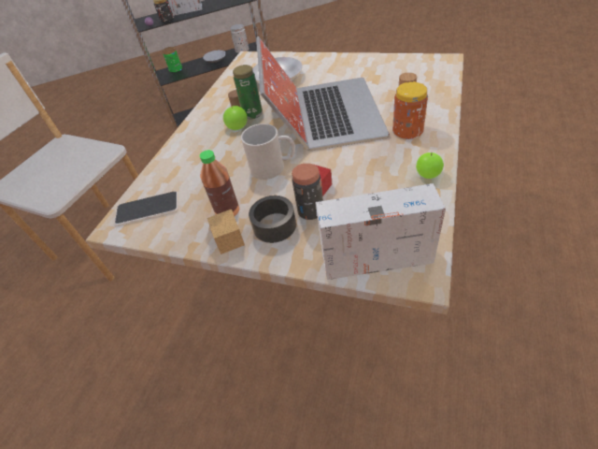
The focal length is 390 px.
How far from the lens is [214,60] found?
8.020 ft

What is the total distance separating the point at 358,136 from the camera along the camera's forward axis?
1.039 metres

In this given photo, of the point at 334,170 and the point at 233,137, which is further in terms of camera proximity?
the point at 233,137

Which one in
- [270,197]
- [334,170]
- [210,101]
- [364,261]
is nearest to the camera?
[364,261]

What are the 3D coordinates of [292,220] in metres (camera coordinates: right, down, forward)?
(-0.013, -0.009, 0.834)

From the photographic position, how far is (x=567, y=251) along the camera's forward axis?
161.8cm

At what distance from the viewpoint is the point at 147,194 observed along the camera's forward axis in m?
1.005

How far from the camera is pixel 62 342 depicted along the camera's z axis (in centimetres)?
162.3

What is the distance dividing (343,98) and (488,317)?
0.970m

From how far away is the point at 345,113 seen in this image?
1116mm

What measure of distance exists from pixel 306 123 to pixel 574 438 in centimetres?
123.0

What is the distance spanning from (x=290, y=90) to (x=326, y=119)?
14.6 centimetres

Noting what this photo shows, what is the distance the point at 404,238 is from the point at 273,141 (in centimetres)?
40.1

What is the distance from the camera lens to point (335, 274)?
0.751m

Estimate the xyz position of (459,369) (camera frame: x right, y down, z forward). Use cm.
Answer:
(55.3, 49.9, 135.6)

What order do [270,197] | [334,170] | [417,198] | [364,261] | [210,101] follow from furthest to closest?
[210,101], [334,170], [270,197], [364,261], [417,198]

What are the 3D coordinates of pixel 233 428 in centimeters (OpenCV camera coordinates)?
(-22.1, 68.5, 131.7)

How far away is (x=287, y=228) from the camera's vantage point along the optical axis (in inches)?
32.57

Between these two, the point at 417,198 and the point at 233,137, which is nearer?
the point at 417,198

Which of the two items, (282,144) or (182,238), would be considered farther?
(282,144)

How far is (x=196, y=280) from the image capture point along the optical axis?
1754 mm

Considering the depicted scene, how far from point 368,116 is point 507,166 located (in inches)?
49.07

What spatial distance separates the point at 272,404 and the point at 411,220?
978 mm
